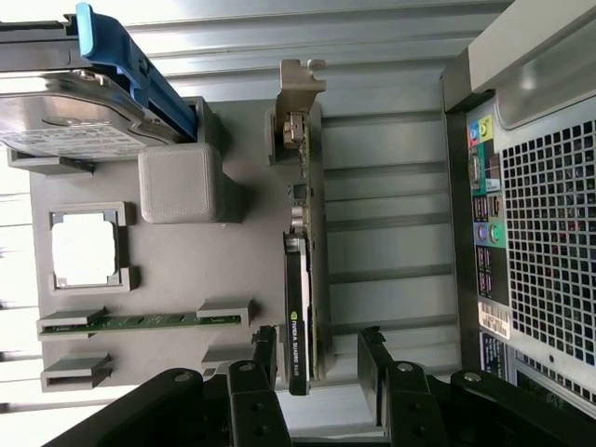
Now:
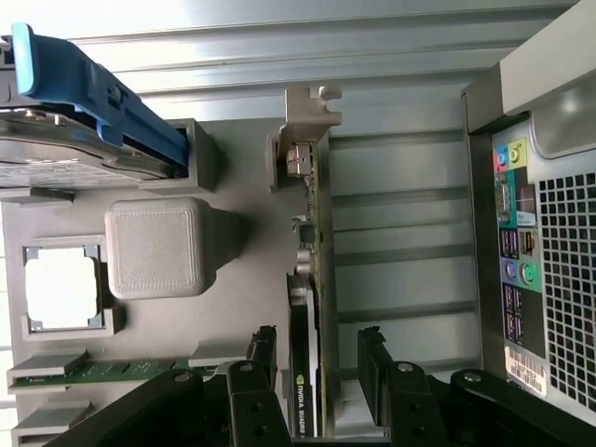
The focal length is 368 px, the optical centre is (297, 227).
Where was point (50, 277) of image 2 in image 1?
[74, 239]
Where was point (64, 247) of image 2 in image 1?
[86, 212]
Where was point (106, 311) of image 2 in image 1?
[123, 270]
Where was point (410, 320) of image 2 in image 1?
[394, 281]
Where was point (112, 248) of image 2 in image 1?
[144, 181]
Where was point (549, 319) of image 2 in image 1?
[512, 270]
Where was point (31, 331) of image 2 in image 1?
[56, 287]
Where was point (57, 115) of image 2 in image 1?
[102, 77]
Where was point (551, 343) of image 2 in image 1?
[513, 290]
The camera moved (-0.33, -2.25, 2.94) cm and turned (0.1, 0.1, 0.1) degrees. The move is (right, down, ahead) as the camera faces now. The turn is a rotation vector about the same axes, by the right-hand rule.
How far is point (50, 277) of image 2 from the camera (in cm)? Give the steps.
Same point in image 1: (74, 239)
Lens distortion: small
With the camera's turn undone = (74, 239) rotated by (-0.1, -0.1, -0.1) degrees = (73, 240)
Shift in y = 240 − 277 = -37 px
Pixels from centre = 240 − 227 = 13 px
Depth = (focal length × move down − pixels from centre × move ahead) ÷ shift = (368 × (-2.25) − 13 × 2.94) ÷ (-37) = (-828 − 38.22) ÷ (-37) = -866.22 ÷ (-37) = 23.4 cm
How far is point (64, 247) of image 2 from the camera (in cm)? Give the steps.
Same point in image 1: (86, 212)
Lens distortion: small
With the camera's turn undone = (86, 212) rotated by (-0.1, -0.1, -0.1) degrees = (85, 213)
Shift in y = 213 − 247 = -34 px
Pixels from centre = 213 − 227 = -14 px
Depth = (focal length × move down − pixels from centre × move ahead) ÷ shift = (368 × (-2.25) − (-14) × 2.94) ÷ (-34) = (-828 − (-41.16)) ÷ (-34) = -786.84 ÷ (-34) = 23.1 cm
